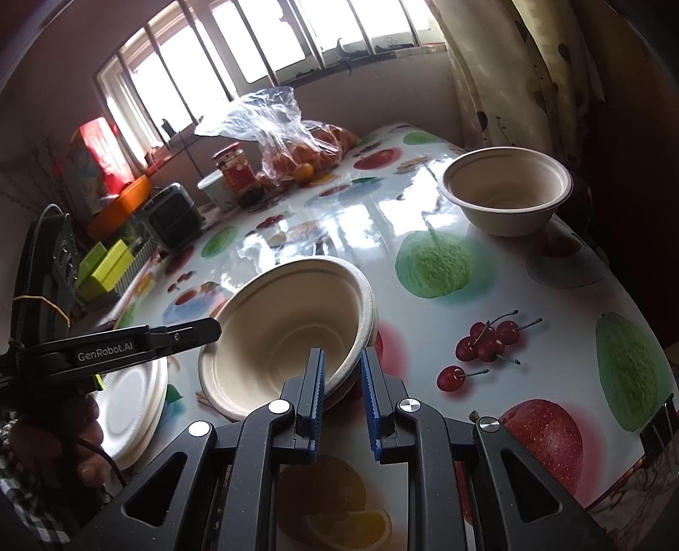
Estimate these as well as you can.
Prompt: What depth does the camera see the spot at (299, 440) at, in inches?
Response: About 2.7 in.

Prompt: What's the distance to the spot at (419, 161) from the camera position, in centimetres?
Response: It's about 36.9 cm away.

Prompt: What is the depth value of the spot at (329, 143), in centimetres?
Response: The spot at (329, 143) sits about 48.7 cm away.

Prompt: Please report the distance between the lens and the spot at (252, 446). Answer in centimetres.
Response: Around 5.9 cm.

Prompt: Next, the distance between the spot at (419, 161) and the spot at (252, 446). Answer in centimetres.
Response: 42.4 cm

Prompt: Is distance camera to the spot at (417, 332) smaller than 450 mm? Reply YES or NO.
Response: YES

